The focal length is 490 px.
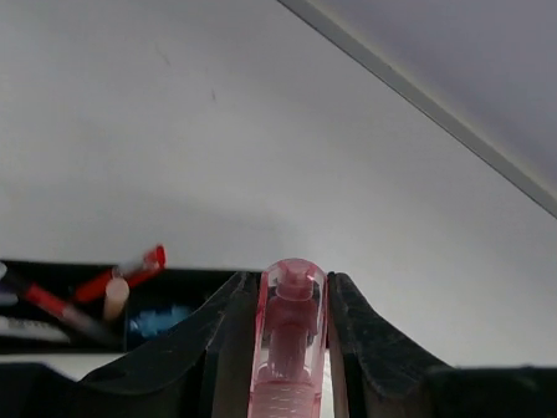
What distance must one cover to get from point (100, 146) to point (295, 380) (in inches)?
12.38

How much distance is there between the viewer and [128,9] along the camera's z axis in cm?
44.2

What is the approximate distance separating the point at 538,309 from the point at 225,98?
1.341ft

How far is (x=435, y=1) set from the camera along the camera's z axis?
0.472 meters

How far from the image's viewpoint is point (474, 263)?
508 millimetres

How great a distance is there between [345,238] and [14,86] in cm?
30.1

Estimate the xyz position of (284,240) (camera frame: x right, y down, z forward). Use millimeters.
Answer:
(5, 29, 436)

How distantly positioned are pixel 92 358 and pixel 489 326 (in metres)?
0.381

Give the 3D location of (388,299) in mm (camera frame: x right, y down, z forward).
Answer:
(106, 86, 458)

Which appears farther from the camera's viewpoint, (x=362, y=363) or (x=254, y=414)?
(x=254, y=414)

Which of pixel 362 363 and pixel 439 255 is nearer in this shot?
pixel 362 363

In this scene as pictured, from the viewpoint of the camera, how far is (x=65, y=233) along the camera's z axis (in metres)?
0.374

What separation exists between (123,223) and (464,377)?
0.384 meters

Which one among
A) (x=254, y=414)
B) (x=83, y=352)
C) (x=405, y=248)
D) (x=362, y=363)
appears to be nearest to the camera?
(x=362, y=363)

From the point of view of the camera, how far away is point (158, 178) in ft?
1.347

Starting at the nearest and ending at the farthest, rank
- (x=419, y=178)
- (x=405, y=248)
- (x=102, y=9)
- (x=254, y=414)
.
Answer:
(x=254, y=414), (x=102, y=9), (x=405, y=248), (x=419, y=178)

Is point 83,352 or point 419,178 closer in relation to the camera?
point 83,352

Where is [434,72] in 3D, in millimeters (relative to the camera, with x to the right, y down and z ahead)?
(177, -154, 545)

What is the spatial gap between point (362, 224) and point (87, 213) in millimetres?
244

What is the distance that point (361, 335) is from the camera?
0.301 feet

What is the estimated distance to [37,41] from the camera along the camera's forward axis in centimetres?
40.6

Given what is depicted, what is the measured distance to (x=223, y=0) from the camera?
0.482 m

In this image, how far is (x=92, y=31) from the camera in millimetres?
425
